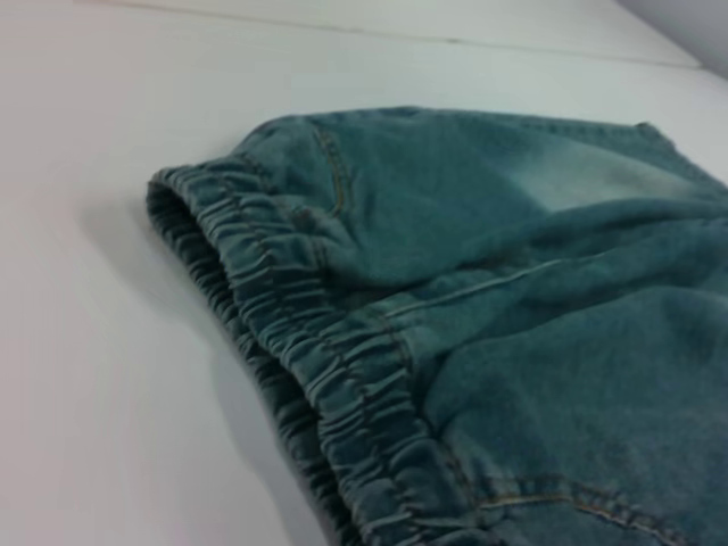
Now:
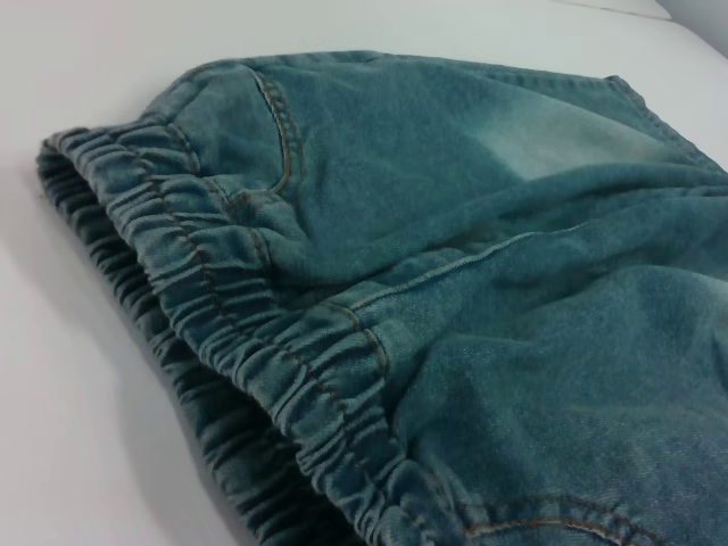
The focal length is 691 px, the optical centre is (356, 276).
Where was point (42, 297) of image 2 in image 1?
[151, 303]
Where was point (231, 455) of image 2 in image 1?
[300, 430]
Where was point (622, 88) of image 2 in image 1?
[652, 133]
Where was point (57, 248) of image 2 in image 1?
[160, 266]
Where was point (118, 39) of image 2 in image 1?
[201, 102]
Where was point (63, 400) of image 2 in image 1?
[170, 381]
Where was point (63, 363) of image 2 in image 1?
[169, 353]
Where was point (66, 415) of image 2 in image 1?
[173, 392]
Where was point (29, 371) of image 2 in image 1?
[143, 358]
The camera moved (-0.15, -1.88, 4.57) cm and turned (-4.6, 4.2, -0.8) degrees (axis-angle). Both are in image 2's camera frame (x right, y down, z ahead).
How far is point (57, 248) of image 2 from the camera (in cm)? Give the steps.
Same point in image 1: (160, 266)
Lens distortion: small
With the camera's turn undone = (160, 266) rotated by (4.6, -4.2, 0.8) degrees = (103, 206)
Parallax in x = 103 − 57 = 46 px
Pixels from centre = 103 − 356 = -253 px
Depth = (focal length × move right − pixels from centre × move ahead) / parallax = (691 × (-0.15) − (-253) × 4.57) / 46 = (-103.65 − (-1156.21)) / 46 = 1052.56 / 46 = 22.9 cm
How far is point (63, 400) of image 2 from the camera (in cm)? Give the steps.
Same point in image 1: (170, 381)
Lens distortion: small
With the camera's turn undone = (170, 381) rotated by (4.6, -4.2, 0.8) degrees = (115, 324)
Parallax in y = 324 − 400 = -76 px
Pixels from centre = 324 − 276 = 48 px
Depth = (focal length × move down − pixels from centre × move ahead) / parallax = (691 × (-1.88) − 48 × 4.57) / (-76) = (-1299.08 − 219.36) / (-76) = -1518.44 / (-76) = 20.0 cm
